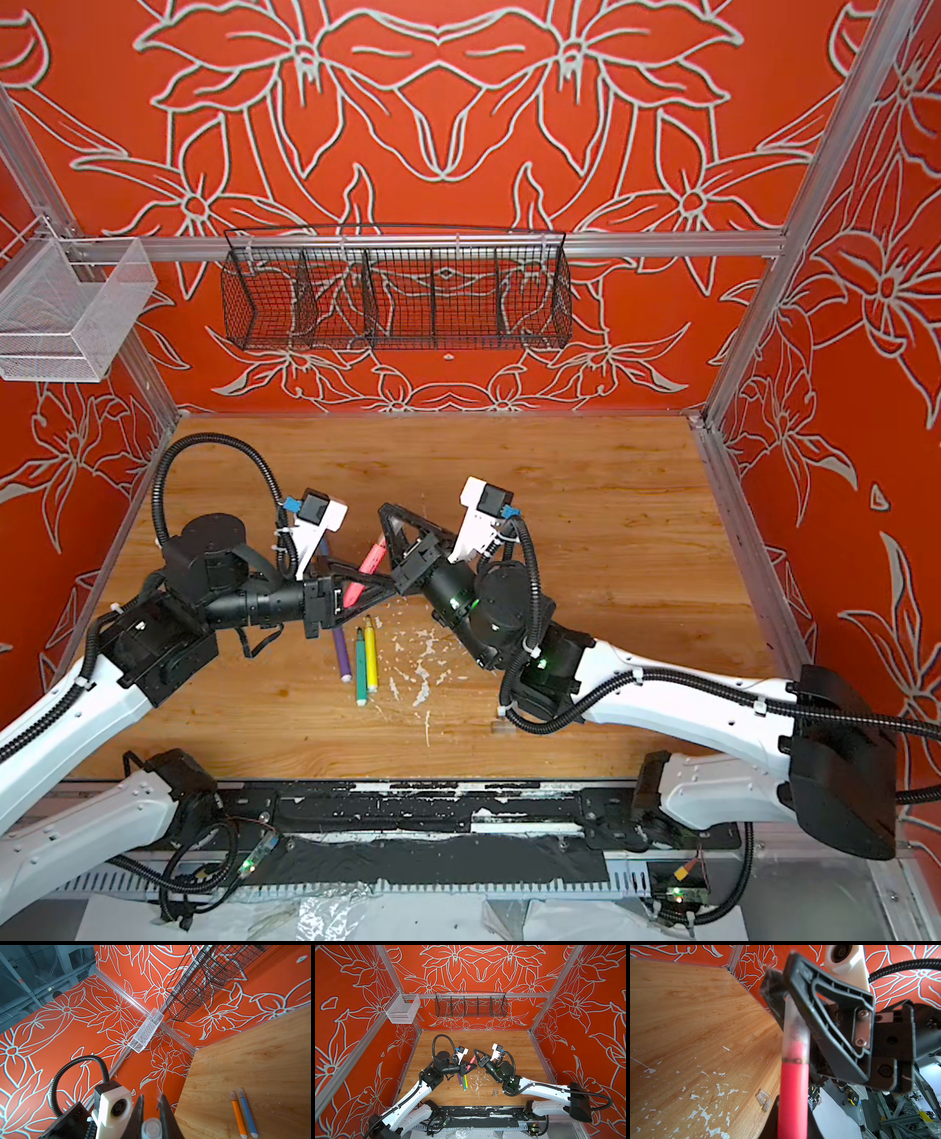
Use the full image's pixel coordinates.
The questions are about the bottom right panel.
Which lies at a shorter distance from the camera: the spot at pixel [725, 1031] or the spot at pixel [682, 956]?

the spot at pixel [725, 1031]

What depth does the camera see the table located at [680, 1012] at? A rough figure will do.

roughly 363mm

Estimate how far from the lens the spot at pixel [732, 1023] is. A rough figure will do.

roughly 475mm

